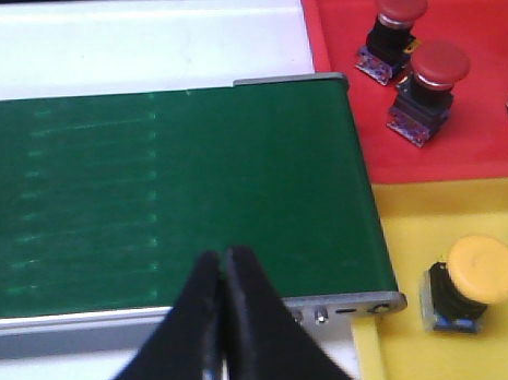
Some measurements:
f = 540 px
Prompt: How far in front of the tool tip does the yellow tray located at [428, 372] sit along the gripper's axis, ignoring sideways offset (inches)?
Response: 6.2 inches

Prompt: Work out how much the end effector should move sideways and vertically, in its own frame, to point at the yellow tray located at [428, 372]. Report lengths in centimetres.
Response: 12.0 centimetres to the right, 17.0 centimetres down

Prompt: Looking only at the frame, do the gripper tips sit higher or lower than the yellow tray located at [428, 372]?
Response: higher

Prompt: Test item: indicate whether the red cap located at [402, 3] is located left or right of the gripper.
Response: right

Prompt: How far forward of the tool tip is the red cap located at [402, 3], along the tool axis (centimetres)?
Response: 30.9 centimetres

